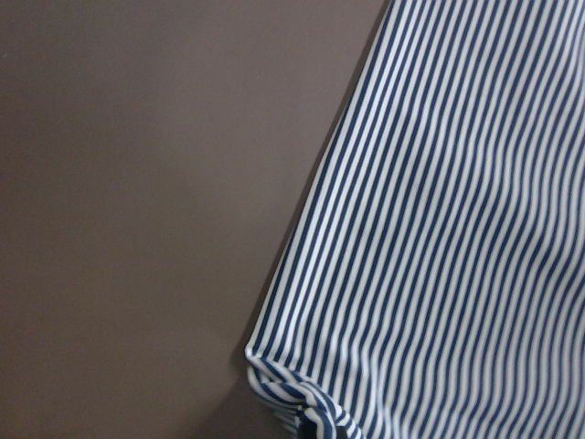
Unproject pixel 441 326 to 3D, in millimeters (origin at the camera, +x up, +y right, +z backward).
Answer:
(-61, 87, -249)

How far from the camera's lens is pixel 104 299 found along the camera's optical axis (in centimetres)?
22.1

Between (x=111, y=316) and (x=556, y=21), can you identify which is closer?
(x=111, y=316)

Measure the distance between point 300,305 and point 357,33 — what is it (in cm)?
15.8

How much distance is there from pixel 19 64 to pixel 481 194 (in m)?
0.27

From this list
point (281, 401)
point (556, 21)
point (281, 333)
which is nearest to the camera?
point (281, 401)

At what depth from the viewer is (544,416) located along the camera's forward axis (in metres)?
0.26

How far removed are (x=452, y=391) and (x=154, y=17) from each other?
27.0 centimetres

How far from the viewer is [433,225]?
24.9 centimetres

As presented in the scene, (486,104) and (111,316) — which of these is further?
(486,104)

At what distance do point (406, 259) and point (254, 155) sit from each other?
4.11 inches

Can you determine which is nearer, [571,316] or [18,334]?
[18,334]

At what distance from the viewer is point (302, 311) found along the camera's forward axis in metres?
0.23

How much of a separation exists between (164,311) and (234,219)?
0.199 feet

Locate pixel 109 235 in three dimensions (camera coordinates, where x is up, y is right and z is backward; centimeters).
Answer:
(-0.7, -9.6, -22.3)

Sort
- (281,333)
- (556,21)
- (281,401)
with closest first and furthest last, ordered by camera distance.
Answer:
1. (281,401)
2. (281,333)
3. (556,21)

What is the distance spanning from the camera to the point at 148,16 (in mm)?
231

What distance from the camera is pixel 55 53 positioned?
22.5 centimetres

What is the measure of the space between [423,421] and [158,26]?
266 millimetres

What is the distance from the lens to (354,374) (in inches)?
9.13

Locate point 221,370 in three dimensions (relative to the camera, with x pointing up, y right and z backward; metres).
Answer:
(-0.078, -0.037, -0.224)

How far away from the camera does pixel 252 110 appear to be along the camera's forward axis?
23.4 cm

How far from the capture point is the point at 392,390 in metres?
0.24
